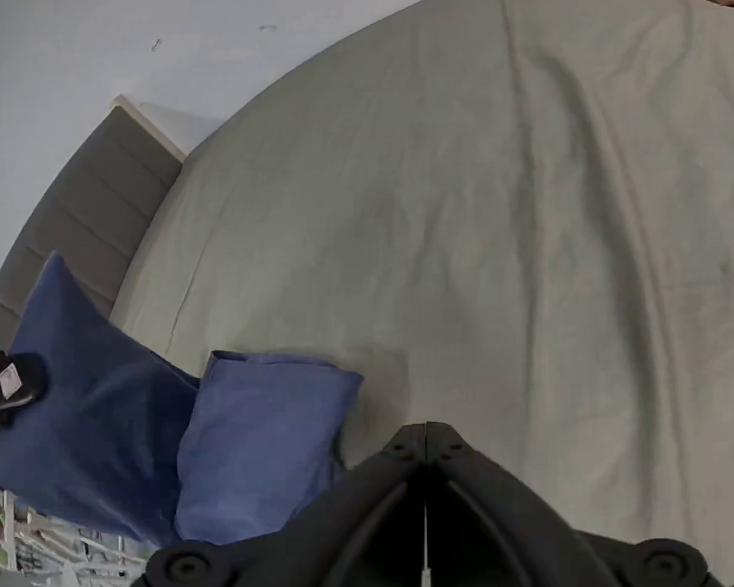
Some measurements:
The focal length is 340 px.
**Question:** At what distance from the camera does the point at 580,440 appear, in cm? Just the number.
**Answer:** 14.4

**Question:** What's the range from the camera to the point at 479,312, in cm? Just the number.
**Answer:** 21.5

**Question:** The point at 610,423 — depth, in cm? Just the number.
**Answer:** 13.8

